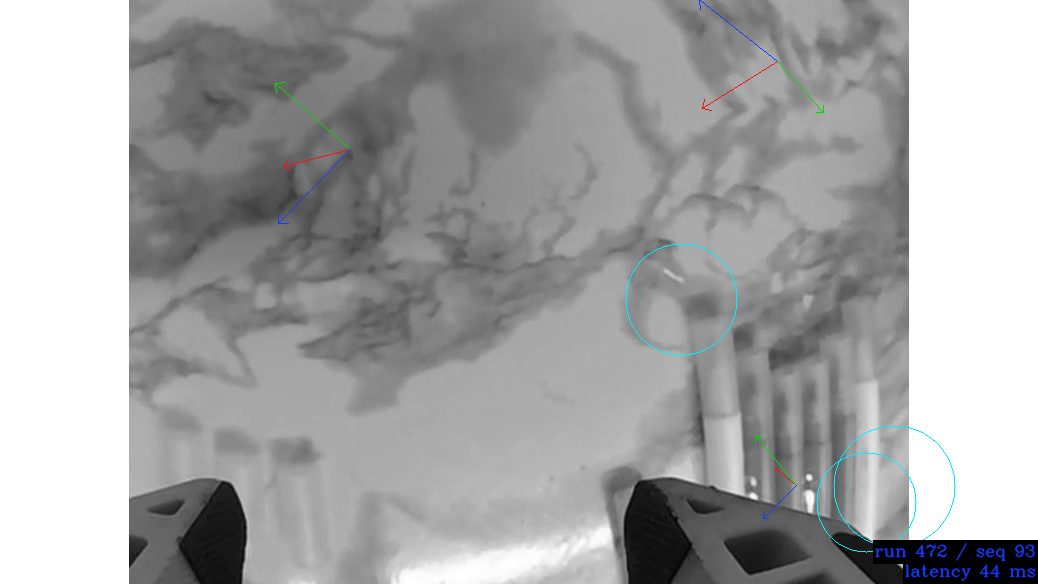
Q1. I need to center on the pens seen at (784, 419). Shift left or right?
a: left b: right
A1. b

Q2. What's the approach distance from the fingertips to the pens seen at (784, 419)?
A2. 3 inches

